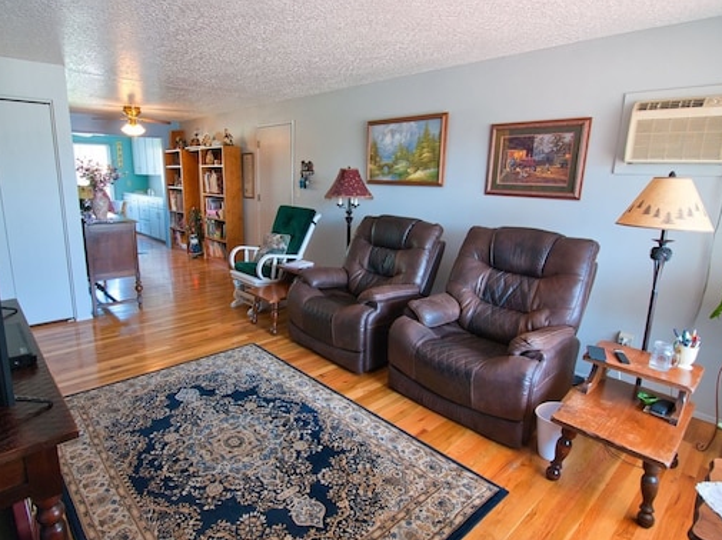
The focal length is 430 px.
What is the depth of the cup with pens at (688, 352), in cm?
201.0
